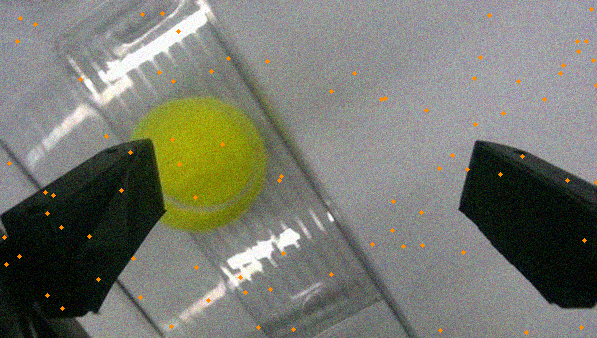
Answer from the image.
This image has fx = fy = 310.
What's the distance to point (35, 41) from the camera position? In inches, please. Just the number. 7.0
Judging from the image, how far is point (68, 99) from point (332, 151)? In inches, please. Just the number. 6.5
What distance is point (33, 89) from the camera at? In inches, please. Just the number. 7.2
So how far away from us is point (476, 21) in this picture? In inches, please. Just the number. 7.0
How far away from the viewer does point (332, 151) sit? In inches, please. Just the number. 7.6
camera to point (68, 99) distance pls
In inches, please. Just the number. 7.3
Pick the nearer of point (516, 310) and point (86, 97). point (86, 97)
